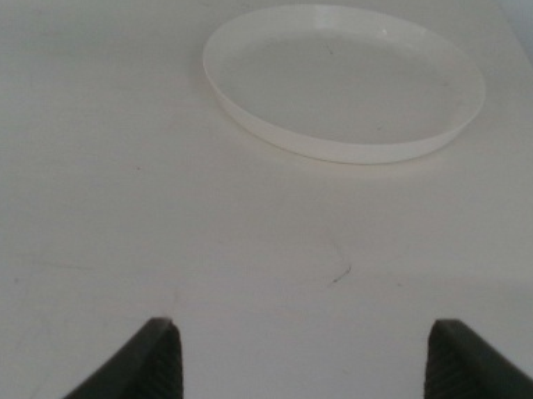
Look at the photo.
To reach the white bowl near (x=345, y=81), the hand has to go right.
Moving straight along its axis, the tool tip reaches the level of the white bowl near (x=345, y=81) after 0.342 m.
